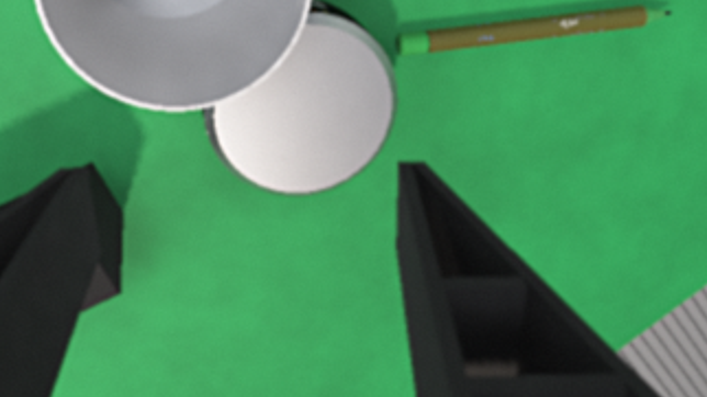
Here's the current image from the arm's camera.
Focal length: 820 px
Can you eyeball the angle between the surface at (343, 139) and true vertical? 90 degrees
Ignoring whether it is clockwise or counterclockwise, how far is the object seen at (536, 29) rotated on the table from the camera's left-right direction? 2 degrees
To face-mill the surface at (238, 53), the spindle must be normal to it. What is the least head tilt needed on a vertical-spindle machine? 88 degrees
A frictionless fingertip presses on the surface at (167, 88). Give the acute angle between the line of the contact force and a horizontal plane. 1 degree
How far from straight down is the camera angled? 31 degrees
